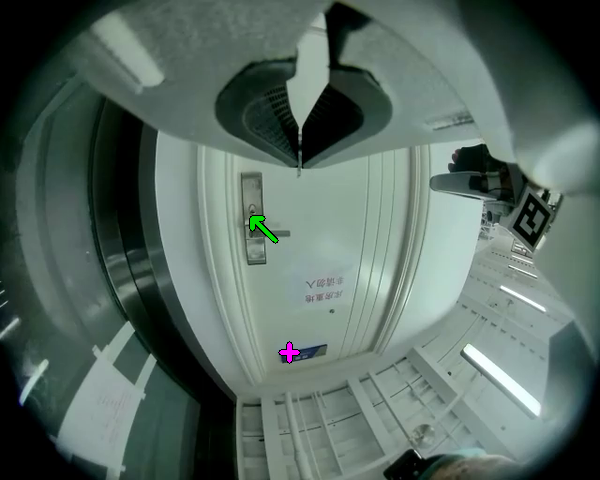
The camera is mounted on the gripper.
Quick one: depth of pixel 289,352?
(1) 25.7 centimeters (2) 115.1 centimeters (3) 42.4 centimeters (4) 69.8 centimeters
4
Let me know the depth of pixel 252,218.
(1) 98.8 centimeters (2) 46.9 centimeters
2
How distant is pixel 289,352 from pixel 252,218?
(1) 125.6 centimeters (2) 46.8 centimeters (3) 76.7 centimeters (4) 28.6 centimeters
3
